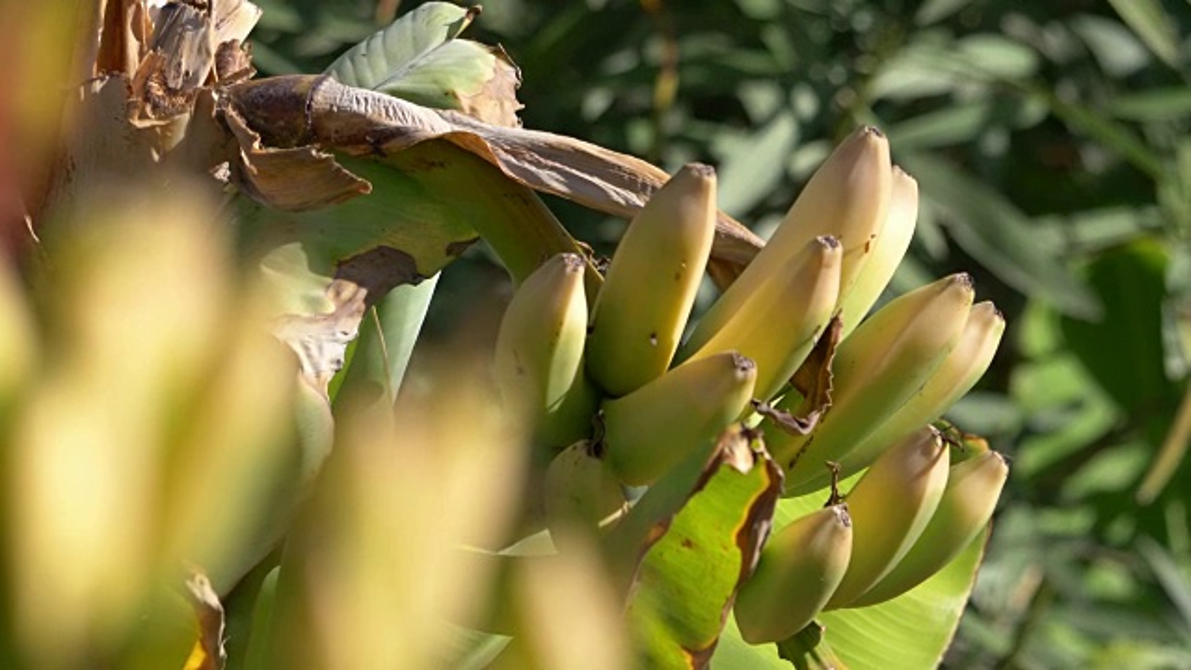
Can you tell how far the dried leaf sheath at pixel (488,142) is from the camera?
Depth: 944mm.

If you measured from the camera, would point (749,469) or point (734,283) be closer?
Should be point (749,469).

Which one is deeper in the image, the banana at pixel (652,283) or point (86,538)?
The banana at pixel (652,283) is the more distant one.

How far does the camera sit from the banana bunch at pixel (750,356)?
Its depth is about 946mm.

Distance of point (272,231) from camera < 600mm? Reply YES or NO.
NO

